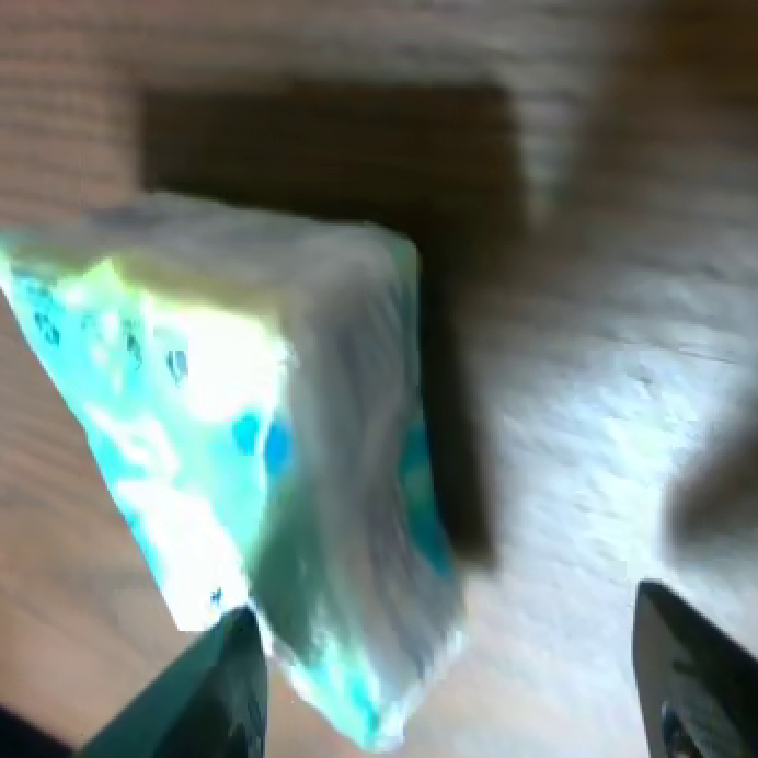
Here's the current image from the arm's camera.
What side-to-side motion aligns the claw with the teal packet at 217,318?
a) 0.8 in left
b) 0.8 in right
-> a)
